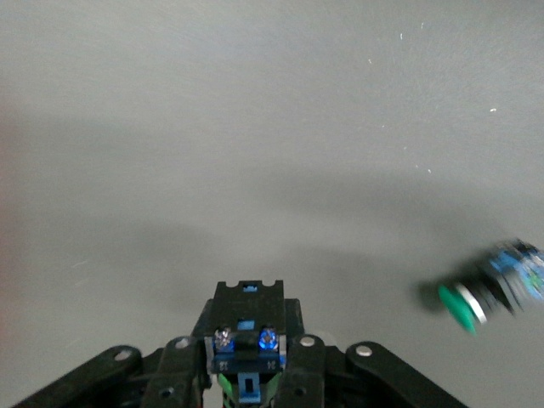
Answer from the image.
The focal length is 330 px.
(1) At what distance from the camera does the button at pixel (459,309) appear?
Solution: approx. 25.4 cm
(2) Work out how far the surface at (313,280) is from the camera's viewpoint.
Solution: approx. 28.3 cm
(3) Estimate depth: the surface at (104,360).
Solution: approx. 10.7 cm
